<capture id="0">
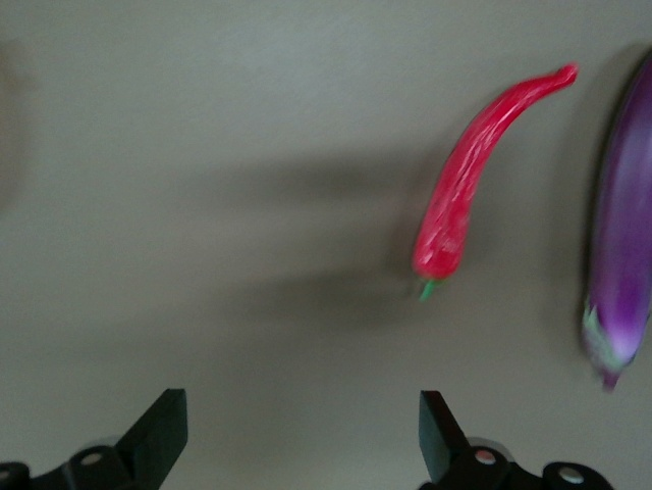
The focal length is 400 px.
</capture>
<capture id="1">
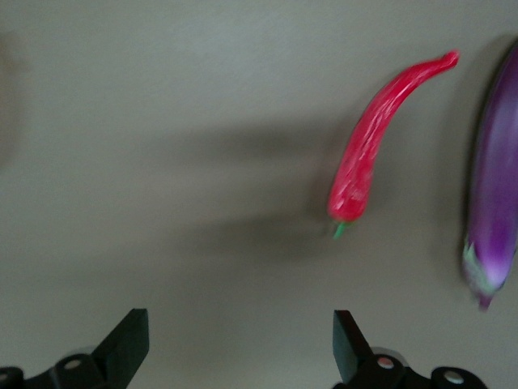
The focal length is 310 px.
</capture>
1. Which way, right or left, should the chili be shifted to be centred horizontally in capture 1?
left
